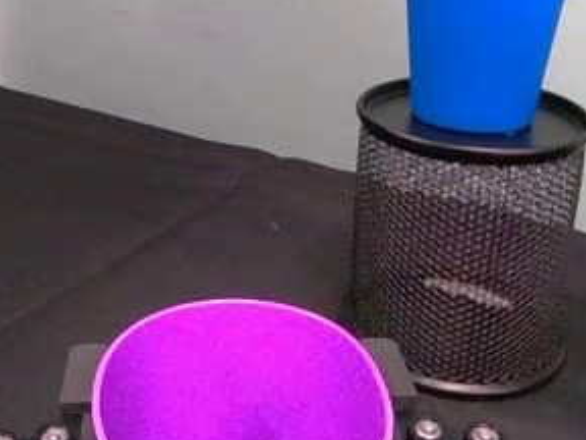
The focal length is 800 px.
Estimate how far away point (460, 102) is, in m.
0.282
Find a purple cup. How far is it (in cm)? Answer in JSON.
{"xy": [237, 420], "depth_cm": 16.7}
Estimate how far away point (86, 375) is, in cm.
15.2
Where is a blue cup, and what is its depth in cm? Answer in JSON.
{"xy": [487, 5], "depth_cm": 26.4}
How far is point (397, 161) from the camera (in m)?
0.280
